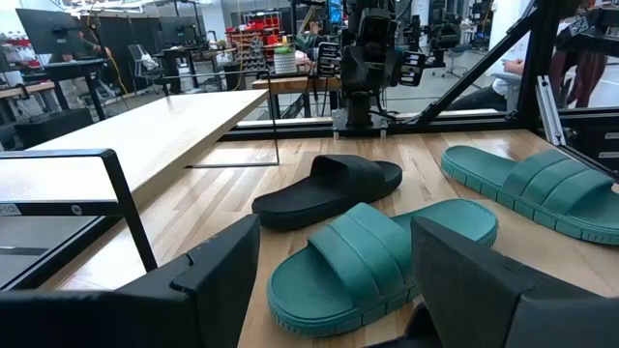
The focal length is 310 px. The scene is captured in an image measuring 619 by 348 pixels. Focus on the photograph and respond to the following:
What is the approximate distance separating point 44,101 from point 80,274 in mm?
3902

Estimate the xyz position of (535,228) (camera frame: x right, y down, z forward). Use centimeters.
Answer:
(27.4, 6.4, 38.0)

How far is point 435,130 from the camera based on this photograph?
73.5 cm

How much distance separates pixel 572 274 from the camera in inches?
12.44

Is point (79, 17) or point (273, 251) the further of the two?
point (79, 17)

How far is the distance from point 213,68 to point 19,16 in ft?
6.609

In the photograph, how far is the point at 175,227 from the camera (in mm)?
454

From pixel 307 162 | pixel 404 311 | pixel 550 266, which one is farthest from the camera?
pixel 307 162

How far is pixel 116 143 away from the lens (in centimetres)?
32.7

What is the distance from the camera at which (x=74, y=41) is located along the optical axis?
3.558m

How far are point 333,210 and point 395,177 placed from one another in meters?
0.120

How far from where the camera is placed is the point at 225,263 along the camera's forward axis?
7.3 centimetres

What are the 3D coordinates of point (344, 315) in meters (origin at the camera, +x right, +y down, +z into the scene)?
(0.028, 0.117, 0.264)

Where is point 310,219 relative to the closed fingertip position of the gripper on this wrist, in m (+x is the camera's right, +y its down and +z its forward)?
(-0.011, 0.038, 0.308)

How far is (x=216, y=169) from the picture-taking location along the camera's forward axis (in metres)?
0.642

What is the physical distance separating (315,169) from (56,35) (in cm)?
431.6

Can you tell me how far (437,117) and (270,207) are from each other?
1.757ft

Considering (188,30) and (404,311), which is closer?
(404,311)

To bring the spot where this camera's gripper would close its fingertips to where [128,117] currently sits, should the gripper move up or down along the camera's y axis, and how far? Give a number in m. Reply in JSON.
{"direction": "up", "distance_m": 0.105}

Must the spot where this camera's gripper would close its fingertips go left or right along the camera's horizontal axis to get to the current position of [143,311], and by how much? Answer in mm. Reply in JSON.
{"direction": "left", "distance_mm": 34}

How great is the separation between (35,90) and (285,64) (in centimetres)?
273.1

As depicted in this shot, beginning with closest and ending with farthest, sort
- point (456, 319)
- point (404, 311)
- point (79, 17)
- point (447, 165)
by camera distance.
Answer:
point (456, 319)
point (404, 311)
point (447, 165)
point (79, 17)

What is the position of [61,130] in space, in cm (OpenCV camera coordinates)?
(-228.4, -42.7, 283.0)

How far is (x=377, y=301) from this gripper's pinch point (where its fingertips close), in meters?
0.189

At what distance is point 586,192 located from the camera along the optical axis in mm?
358

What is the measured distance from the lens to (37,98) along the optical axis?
3169 millimetres
